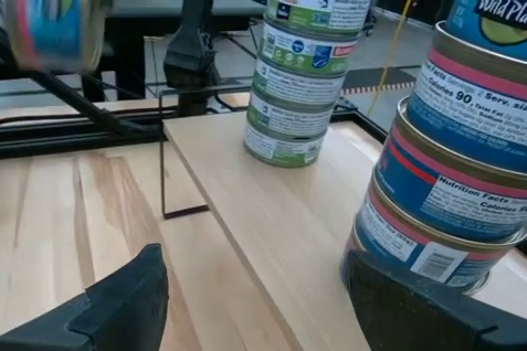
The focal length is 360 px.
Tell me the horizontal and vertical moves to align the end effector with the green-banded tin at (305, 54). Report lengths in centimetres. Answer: 5.2 right and 6.5 up
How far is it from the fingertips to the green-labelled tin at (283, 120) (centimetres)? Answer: 24.5
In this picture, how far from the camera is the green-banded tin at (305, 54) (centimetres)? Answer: 29.2
